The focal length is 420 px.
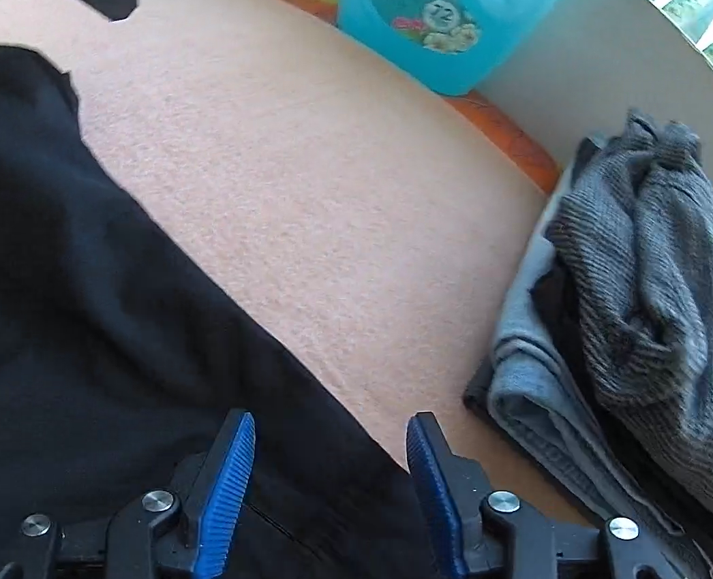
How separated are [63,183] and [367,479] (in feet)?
0.51

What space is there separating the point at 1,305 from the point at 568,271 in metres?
0.22

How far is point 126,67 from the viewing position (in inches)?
8.15

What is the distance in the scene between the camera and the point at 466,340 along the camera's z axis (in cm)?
20.0

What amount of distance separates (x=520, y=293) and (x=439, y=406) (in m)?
0.06

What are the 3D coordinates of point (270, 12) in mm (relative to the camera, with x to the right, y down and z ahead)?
(-68, -237, 295)

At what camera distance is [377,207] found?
219 mm

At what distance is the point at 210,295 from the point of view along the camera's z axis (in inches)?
5.66

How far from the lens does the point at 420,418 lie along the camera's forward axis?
10.8cm

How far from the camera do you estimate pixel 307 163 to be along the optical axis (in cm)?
21.5

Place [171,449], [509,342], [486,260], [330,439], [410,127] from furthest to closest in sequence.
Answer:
[410,127] → [486,260] → [509,342] → [330,439] → [171,449]

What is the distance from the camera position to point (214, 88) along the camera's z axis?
0.725ft

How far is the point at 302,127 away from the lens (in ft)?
0.75

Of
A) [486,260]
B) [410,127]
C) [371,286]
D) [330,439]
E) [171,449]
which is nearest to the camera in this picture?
[171,449]

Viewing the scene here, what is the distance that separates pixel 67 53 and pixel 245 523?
0.29 meters

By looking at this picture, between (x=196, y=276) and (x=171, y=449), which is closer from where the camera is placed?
(x=171, y=449)

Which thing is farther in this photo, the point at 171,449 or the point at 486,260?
the point at 486,260

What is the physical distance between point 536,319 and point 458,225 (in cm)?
8.9

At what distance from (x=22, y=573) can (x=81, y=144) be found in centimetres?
17.5

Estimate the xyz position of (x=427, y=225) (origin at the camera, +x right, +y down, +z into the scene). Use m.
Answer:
(0.039, -0.035, 0.227)

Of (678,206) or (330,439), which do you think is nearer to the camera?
(330,439)

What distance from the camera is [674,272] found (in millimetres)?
136

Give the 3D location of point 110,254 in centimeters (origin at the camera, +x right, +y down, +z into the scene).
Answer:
(-8.8, -1.4, 13.2)
